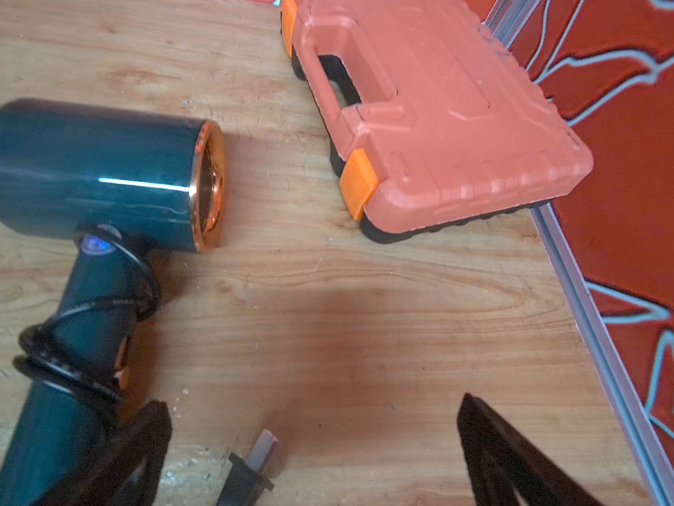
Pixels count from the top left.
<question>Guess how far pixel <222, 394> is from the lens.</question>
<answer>About 17.1 cm.</answer>
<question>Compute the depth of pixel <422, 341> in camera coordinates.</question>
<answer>About 21.4 cm.</answer>
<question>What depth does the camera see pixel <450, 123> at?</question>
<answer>About 23.0 cm.</answer>
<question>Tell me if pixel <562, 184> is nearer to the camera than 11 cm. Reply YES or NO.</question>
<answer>NO.</answer>
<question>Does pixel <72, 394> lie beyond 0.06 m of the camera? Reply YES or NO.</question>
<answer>YES.</answer>
